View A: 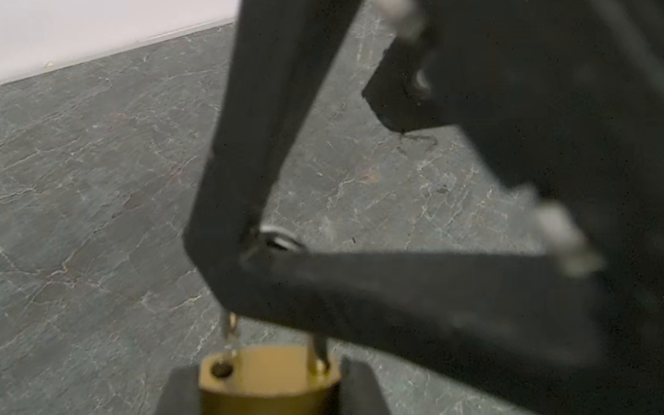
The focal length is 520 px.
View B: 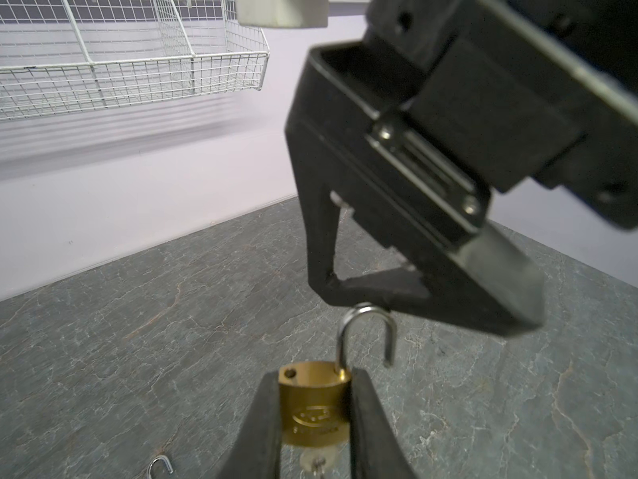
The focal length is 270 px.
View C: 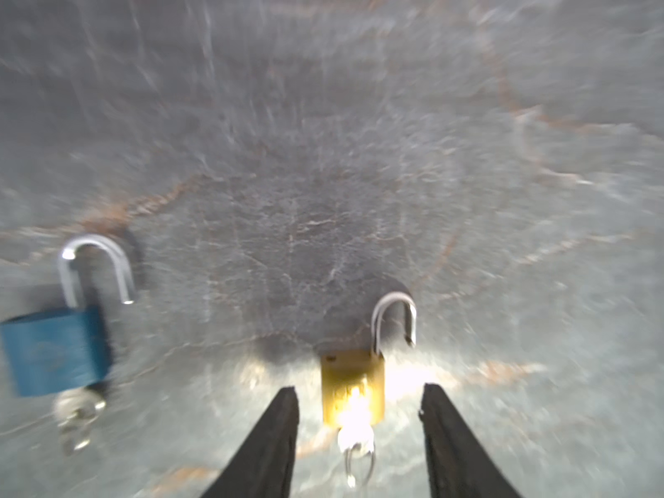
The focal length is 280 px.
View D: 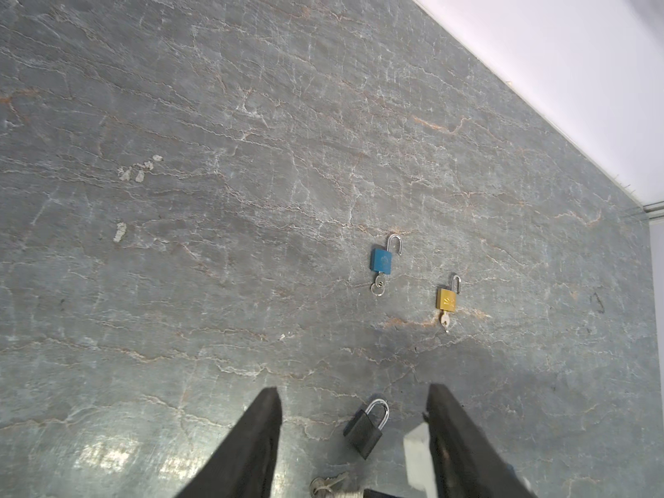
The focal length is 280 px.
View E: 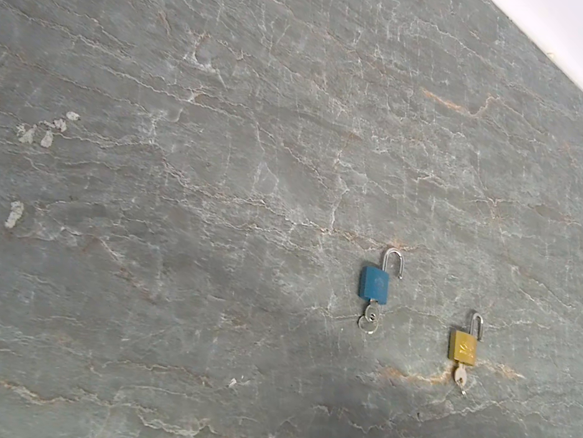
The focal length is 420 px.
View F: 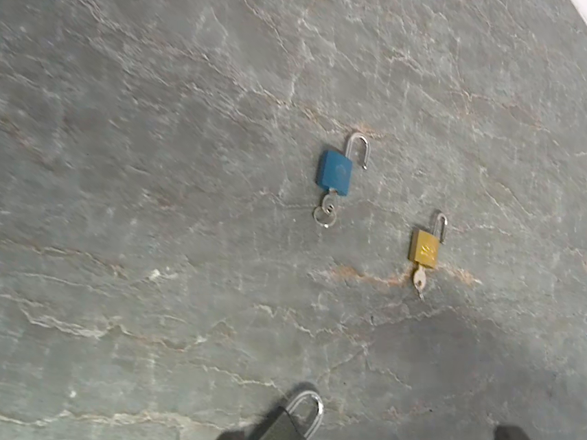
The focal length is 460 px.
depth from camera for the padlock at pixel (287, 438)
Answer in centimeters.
29.2 cm
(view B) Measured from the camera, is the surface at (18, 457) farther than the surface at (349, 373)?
yes
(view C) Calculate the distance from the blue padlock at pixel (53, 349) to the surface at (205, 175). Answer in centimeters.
7.2 cm
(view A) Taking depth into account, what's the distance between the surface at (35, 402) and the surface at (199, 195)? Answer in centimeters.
31.4 cm
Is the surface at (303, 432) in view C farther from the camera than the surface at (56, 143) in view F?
no
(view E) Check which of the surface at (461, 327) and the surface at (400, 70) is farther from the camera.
the surface at (400, 70)
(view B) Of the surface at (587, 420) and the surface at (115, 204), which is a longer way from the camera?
the surface at (115, 204)
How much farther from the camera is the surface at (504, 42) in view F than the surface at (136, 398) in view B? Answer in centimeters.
15.3 cm
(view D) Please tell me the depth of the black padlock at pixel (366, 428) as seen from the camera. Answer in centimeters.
28.0 cm
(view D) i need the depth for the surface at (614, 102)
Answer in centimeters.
49.4 cm
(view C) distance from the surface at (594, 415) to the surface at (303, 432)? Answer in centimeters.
14.0 cm
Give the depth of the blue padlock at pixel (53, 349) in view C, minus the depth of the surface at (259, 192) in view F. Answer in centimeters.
-20.5 cm
